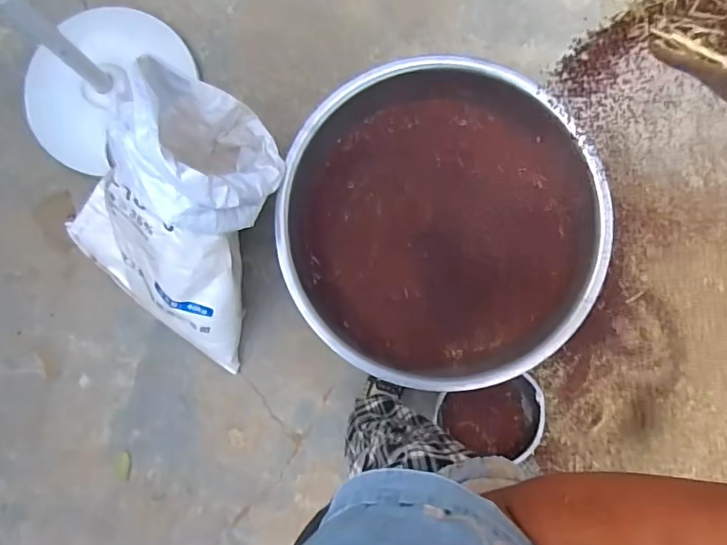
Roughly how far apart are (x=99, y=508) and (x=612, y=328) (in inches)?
53.95

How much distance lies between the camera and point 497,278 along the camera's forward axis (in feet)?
3.95

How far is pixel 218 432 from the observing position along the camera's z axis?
4.354 feet

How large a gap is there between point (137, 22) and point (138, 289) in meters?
0.66

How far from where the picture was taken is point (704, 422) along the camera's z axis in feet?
4.26

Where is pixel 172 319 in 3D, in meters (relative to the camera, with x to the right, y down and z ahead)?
(-0.431, 0.105, 1.202)

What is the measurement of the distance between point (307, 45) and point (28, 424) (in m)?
1.20

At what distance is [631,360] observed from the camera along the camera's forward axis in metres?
1.30

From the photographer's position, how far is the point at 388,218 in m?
1.24

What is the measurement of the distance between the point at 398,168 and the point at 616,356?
0.70 m

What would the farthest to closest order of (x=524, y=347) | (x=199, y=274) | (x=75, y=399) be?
(x=75, y=399)
(x=524, y=347)
(x=199, y=274)

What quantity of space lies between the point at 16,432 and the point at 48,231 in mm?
527

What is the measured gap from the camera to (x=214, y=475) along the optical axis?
1318mm

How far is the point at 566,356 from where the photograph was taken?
1.30 meters

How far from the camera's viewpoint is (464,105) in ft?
4.29

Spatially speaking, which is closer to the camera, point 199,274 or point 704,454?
point 199,274

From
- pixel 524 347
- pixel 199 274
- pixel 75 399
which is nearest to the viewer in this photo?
pixel 199 274

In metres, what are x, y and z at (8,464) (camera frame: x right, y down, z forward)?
(-0.907, 0.492, 1.360)

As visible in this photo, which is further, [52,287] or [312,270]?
[52,287]

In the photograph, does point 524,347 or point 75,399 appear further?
point 75,399

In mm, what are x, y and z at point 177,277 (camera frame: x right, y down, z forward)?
(-366, 10, 1049)

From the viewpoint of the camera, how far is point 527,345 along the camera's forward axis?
1209 millimetres

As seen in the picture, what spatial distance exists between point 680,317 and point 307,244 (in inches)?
36.40
